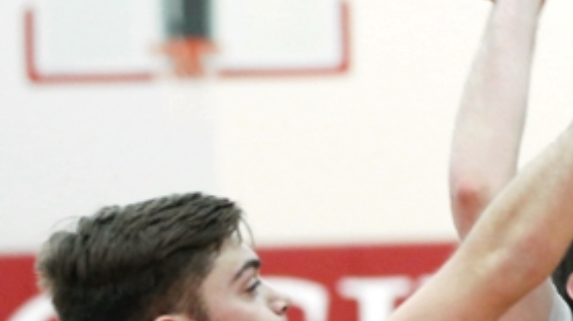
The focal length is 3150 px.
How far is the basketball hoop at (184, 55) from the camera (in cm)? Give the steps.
Edge pixels: (160, 48), (215, 48)
Physical span ≈ 34.4 cm
Apparent span = 215 − 160 = 55 px
Distance from the camera = focal length × physical span ÷ apparent span = 3150 × 34.4 ÷ 55 = 1970.2 cm
